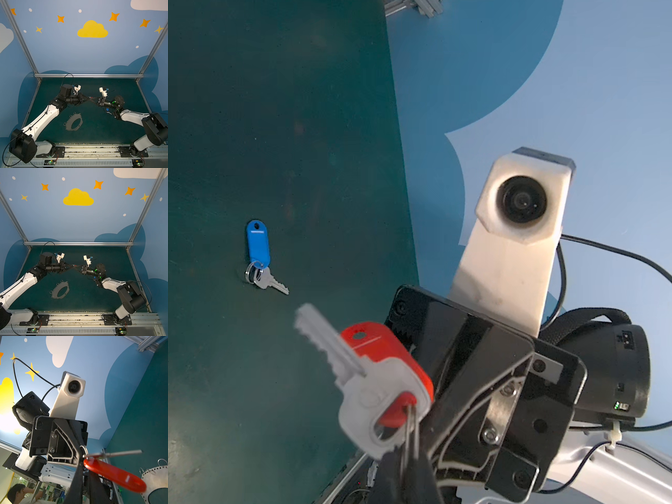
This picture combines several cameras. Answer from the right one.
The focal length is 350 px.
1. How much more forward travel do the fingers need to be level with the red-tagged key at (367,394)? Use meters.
0.019 m from the fingertips.
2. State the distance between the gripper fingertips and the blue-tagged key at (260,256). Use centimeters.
I'd put it at 31.2 cm.
